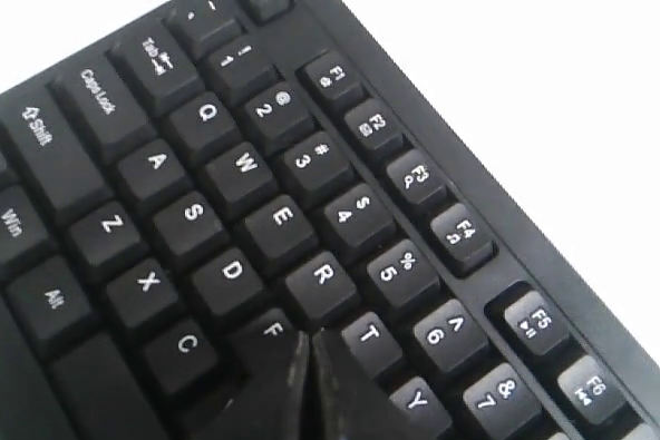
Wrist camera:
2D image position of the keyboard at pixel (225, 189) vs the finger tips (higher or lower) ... higher
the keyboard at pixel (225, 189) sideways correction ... left by 2.1 centimeters
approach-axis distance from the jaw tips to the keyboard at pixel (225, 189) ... 4.1 centimeters
